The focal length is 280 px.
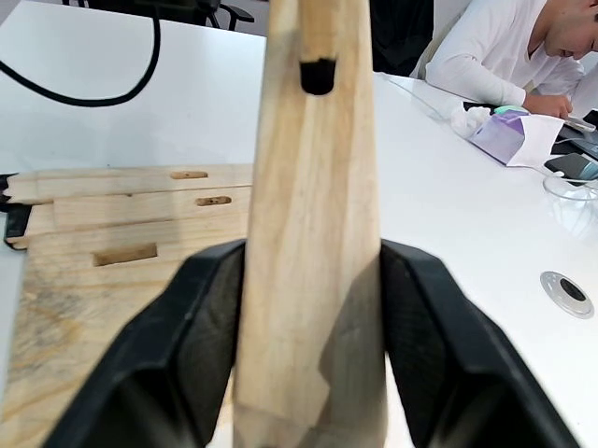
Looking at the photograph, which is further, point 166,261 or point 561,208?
point 561,208

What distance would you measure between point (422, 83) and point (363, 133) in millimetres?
855

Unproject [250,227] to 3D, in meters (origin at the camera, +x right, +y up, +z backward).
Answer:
(-0.016, 0.003, -0.087)

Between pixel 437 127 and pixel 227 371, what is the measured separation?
62.4 cm

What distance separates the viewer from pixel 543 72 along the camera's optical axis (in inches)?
36.42

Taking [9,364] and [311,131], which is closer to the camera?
[311,131]

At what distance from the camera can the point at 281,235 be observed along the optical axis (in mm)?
84

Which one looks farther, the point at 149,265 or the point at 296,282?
the point at 149,265

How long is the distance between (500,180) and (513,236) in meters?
0.153

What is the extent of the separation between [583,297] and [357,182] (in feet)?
1.210

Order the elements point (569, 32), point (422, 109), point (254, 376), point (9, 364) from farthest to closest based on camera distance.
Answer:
point (569, 32), point (422, 109), point (9, 364), point (254, 376)

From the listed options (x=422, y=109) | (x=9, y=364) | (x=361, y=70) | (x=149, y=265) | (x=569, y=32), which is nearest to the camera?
(x=361, y=70)

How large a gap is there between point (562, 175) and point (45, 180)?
2.532 ft

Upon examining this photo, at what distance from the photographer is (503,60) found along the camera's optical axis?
83.9 cm

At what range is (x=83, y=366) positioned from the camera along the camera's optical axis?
0.136 m

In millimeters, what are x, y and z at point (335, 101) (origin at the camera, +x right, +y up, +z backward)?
(11, 45, -94)

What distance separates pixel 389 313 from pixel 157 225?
0.602ft

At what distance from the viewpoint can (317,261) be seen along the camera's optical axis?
3.19 inches

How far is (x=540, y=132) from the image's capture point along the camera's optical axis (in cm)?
49.2

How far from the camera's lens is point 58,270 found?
0.543 ft

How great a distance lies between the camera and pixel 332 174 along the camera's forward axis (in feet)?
0.287

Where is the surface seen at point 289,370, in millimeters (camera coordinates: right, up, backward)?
(-4, -35, -74)

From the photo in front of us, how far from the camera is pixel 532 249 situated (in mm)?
347
